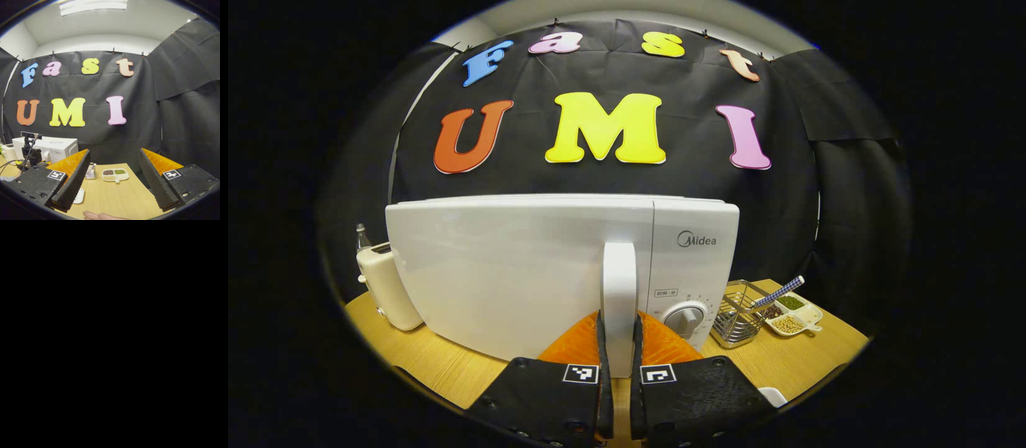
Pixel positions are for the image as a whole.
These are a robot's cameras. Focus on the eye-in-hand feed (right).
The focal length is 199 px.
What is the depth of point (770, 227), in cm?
62.6
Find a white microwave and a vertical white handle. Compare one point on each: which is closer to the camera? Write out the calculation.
White microwave: pixel (521, 266), depth ≈ 13.8 cm
Vertical white handle: pixel (618, 292), depth ≈ 11.5 cm
Compare the depths: 11.5 < 13.8
Answer: vertical white handle
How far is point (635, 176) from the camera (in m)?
0.580
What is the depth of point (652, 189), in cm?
58.8
